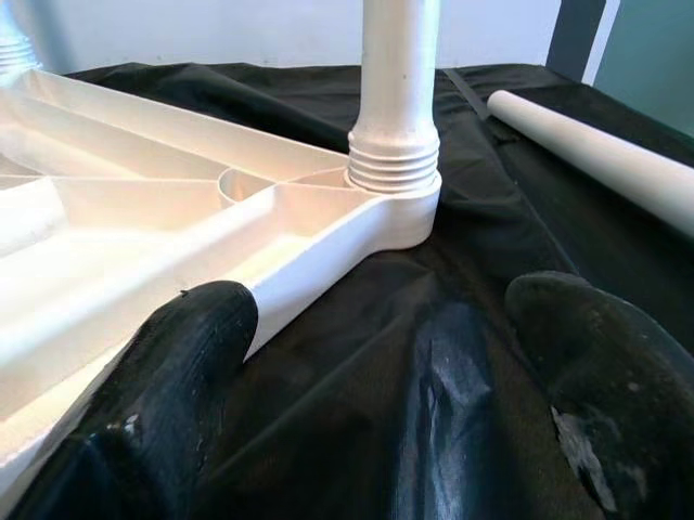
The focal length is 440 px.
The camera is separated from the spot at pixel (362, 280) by 19.9 centimeters.
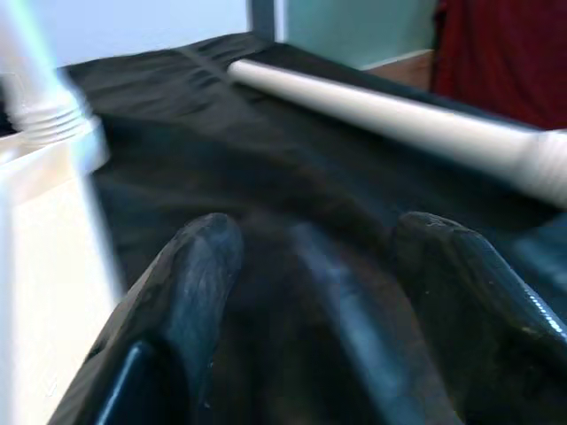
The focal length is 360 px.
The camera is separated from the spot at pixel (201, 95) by 38.3 centimeters.
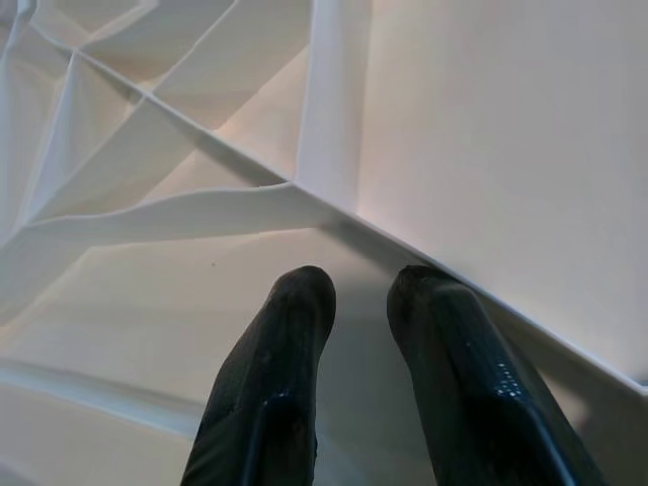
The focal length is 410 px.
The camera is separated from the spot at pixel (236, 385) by 6.3 centimeters.
